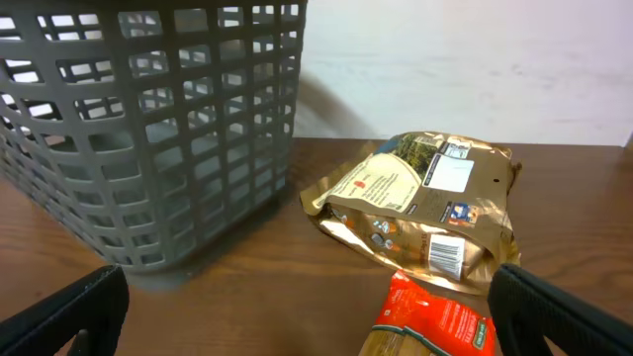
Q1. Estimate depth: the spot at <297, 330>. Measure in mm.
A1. 276 mm

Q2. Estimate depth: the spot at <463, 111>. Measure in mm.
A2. 597 mm

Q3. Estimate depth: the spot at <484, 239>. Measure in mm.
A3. 286 mm

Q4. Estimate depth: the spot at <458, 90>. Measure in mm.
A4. 579 mm

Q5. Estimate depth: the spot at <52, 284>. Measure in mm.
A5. 315 mm

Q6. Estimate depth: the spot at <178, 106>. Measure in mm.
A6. 227 mm

